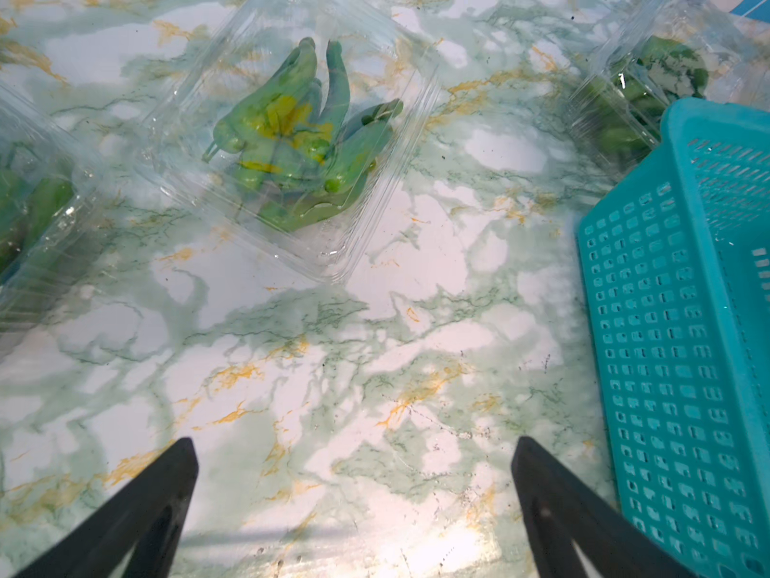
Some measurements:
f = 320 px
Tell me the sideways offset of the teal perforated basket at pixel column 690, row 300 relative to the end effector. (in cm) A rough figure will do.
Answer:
20 right
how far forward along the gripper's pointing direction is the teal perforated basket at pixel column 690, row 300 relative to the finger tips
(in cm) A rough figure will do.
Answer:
10
